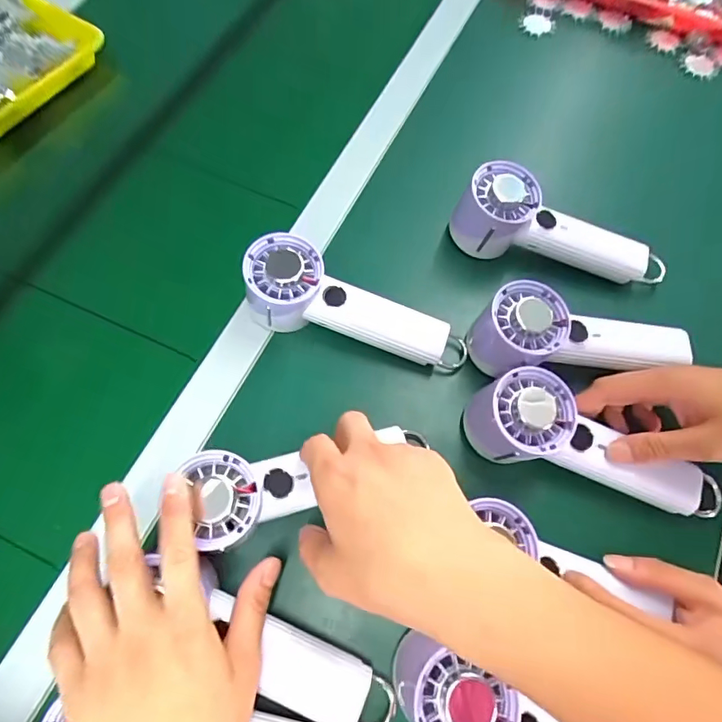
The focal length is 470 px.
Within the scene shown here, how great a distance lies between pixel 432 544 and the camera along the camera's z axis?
221 millimetres

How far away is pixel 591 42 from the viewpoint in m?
0.613

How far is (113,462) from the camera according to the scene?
51.0 centimetres

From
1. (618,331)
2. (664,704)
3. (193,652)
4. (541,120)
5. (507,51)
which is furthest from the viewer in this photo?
(541,120)

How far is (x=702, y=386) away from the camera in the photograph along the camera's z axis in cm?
33.0

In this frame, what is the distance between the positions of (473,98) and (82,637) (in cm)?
73.6

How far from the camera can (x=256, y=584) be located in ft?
0.998

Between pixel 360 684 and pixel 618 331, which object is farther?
pixel 618 331

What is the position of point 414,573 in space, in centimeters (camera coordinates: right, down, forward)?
(2.4, 9.7, 21.6)

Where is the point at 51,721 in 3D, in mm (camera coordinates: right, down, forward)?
(-175, 203, 267)

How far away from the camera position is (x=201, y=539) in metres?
0.308

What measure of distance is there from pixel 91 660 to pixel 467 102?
29.25 inches

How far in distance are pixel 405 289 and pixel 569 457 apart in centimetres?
75.7

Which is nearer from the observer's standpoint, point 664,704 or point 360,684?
point 664,704

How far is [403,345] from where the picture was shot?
1.293ft

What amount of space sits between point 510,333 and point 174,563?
27.9 centimetres

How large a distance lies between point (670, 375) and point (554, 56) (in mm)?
508

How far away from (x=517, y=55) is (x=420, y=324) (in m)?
0.445

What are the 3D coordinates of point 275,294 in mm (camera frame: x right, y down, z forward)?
(-69, -54, 382)

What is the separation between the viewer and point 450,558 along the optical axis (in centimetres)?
21.8

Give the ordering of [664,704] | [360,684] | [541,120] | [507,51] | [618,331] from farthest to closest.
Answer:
[541,120], [507,51], [618,331], [360,684], [664,704]

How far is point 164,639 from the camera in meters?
0.256

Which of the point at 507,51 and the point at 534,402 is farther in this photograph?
the point at 507,51
